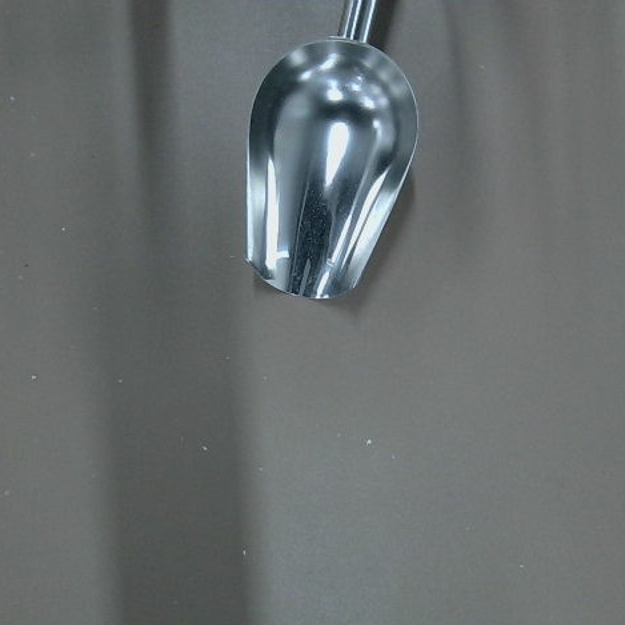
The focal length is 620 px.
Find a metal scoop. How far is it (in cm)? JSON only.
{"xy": [332, 145], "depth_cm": 35.3}
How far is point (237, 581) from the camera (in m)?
0.374
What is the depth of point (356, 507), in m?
0.374
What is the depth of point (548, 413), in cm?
37.2
